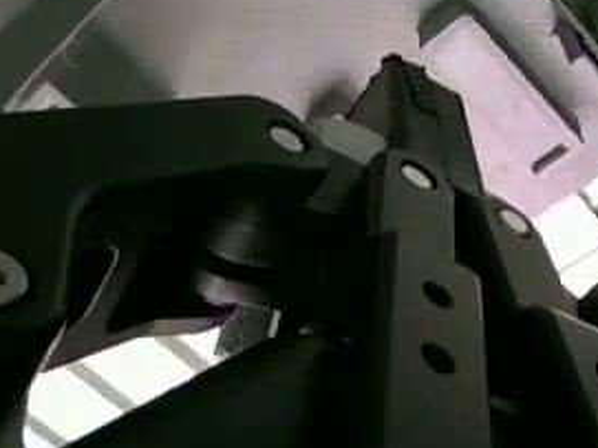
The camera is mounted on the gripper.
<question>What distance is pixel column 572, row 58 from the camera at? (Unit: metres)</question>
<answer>0.228 metres</answer>
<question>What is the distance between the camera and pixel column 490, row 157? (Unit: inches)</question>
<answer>10.6 inches</answer>
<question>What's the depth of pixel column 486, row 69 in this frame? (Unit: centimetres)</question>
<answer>24.4 centimetres</answer>
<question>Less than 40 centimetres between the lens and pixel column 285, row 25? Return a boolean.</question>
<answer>true</answer>
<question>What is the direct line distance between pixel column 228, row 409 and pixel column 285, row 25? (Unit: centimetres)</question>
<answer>19.0 centimetres</answer>
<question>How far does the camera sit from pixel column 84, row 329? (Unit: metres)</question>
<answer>0.103 metres</answer>
